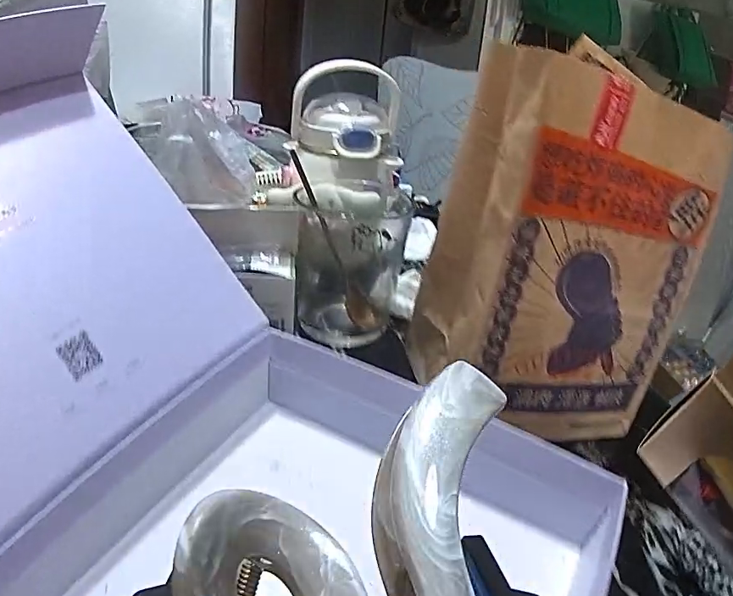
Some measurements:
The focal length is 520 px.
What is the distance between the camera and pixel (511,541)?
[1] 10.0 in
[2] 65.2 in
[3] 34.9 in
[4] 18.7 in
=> [1]
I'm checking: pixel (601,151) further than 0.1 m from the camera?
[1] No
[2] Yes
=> [2]
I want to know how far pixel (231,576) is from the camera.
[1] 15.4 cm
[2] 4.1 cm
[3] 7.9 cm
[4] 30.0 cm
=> [3]
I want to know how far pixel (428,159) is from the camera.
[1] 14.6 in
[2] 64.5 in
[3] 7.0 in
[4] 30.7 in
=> [4]
